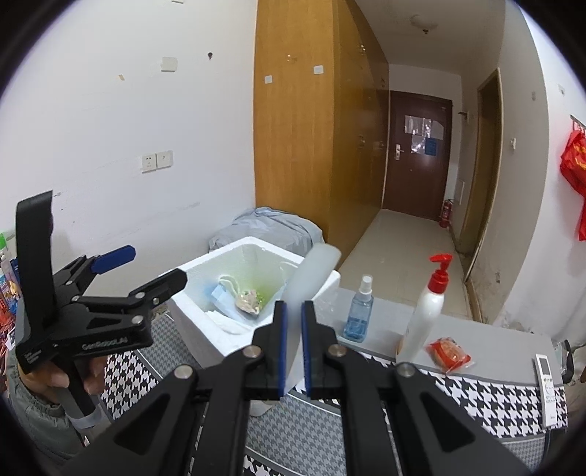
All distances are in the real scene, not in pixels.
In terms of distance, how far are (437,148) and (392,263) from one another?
7.363 feet

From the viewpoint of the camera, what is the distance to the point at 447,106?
91.03 inches

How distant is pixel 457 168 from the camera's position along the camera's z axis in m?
2.640

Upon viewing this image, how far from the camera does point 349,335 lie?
0.374 meters

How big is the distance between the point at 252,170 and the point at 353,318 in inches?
56.18

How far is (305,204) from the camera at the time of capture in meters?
1.466

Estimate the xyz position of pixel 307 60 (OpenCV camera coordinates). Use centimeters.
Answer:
(8.7, -115.4, 101.5)

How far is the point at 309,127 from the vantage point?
4.016 ft

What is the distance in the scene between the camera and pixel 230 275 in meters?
0.346

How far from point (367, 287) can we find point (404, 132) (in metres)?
3.596

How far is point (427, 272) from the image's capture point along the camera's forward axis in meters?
1.884

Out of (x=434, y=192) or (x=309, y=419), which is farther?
(x=434, y=192)

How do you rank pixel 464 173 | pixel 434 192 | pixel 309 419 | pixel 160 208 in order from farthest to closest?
pixel 434 192 > pixel 464 173 > pixel 160 208 > pixel 309 419

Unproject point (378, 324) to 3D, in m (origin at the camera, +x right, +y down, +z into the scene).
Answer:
(0.169, 0.149, 0.405)

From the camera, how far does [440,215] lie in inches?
119.18

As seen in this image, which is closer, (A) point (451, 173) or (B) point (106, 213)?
(B) point (106, 213)

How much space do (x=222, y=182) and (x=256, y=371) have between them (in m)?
1.401

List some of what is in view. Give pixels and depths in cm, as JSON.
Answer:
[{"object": "white styrofoam box", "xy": [205, 344], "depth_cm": 19.9}]
